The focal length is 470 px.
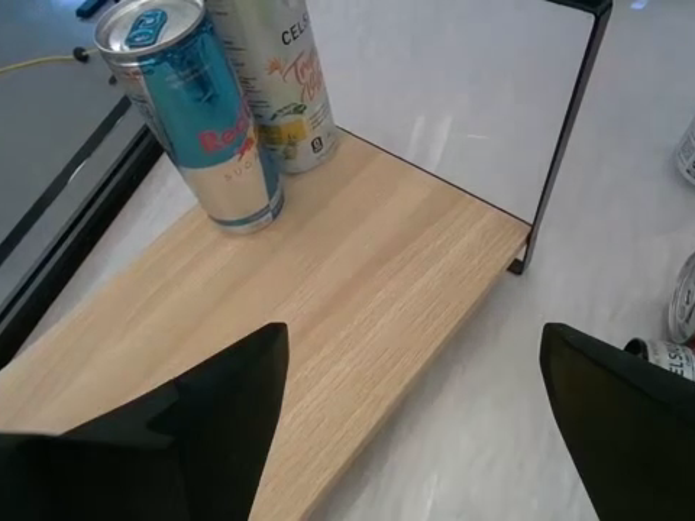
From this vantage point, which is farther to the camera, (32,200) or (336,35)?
(32,200)

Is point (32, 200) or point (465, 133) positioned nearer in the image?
point (465, 133)

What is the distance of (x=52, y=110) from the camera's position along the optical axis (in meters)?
1.956

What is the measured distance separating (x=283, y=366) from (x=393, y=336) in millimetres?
158

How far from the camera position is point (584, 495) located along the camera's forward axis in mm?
239

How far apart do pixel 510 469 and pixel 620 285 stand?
140 mm

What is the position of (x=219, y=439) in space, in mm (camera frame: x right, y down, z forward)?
(-19, 27, 70)

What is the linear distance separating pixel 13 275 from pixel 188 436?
40.5cm

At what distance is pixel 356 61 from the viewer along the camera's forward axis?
0.466 m

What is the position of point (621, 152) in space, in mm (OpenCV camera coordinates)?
(211, -83, 355)

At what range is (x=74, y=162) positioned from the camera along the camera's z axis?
5.764 feet

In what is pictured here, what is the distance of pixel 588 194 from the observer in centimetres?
34.0

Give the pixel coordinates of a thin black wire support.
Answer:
(562, 130)

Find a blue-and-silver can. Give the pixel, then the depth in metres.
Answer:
(197,117), 0.231 metres

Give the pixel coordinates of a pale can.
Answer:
(275, 80)

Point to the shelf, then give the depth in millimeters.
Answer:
[322,313], 267 millimeters

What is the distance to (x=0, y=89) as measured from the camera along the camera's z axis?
6.936 ft

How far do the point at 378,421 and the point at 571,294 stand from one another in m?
0.158

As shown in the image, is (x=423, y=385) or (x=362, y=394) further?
(x=423, y=385)

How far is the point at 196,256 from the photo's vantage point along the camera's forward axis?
305 mm

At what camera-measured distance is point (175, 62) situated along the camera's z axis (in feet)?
0.679
